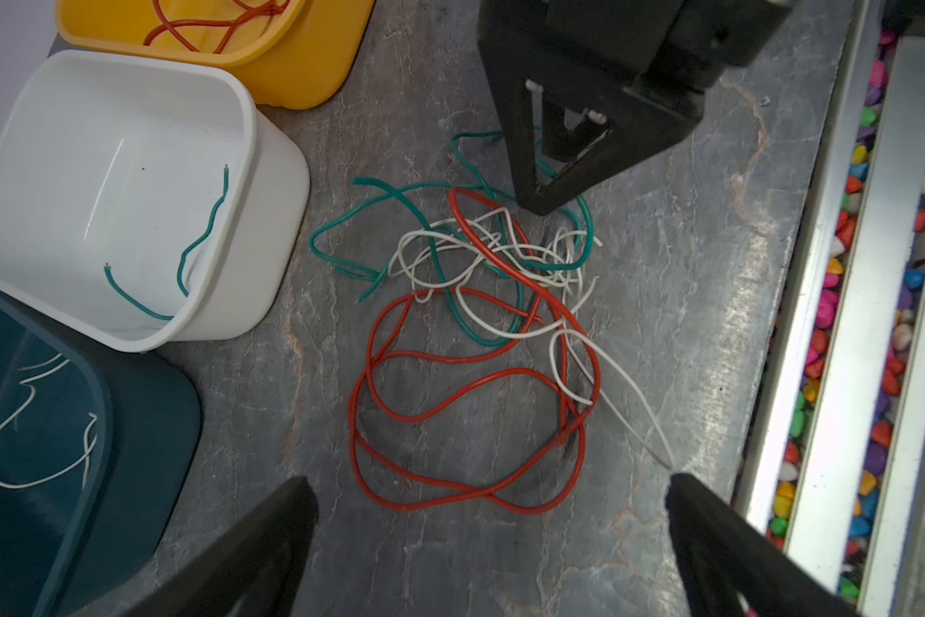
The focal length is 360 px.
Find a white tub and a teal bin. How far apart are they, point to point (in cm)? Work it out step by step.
White tub: at (124, 134), depth: about 31.6 cm
Teal bin: at (88, 520), depth: about 19.4 cm
Gap in the image plane: about 26.7 cm
Depth gap = 31.6 - 19.4 = 12.2 cm
Distance = sqrt(gap in the image plane^2 + depth gap^2) = sqrt(26.7^2 + 12.2^2) = 29.4 cm
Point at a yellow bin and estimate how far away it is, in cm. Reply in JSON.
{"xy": [290, 55], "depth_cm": 22.3}
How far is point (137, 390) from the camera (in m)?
0.22
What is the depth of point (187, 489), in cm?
25.5
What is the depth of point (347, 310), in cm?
24.3
